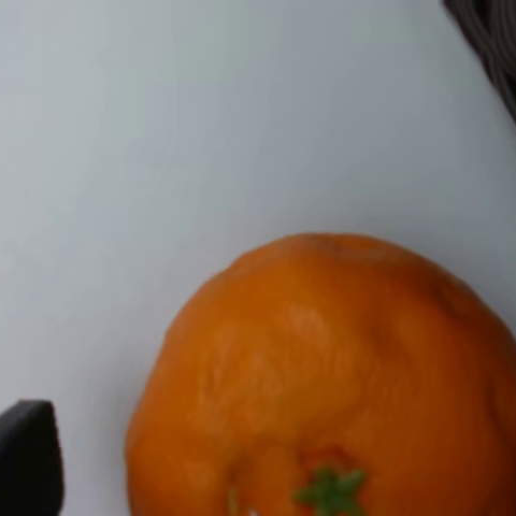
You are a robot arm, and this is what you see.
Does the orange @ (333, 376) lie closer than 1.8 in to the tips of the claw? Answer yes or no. Yes
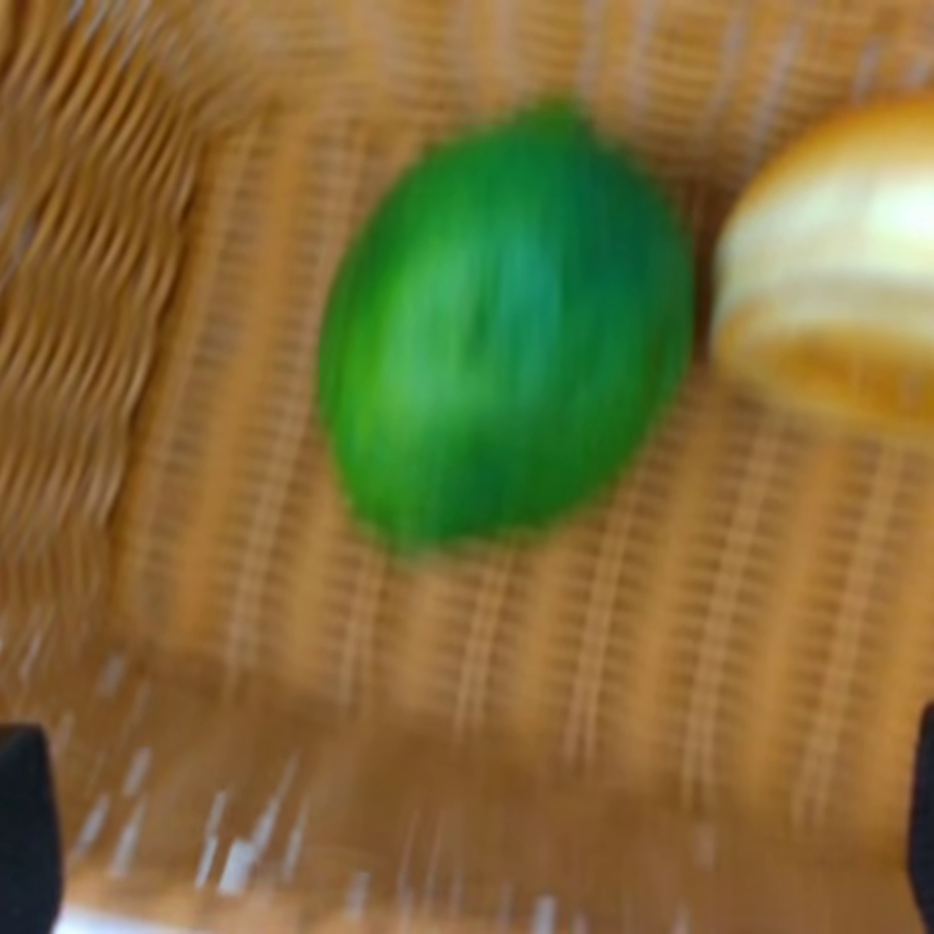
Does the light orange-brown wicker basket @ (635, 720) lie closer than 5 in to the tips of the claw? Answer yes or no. No
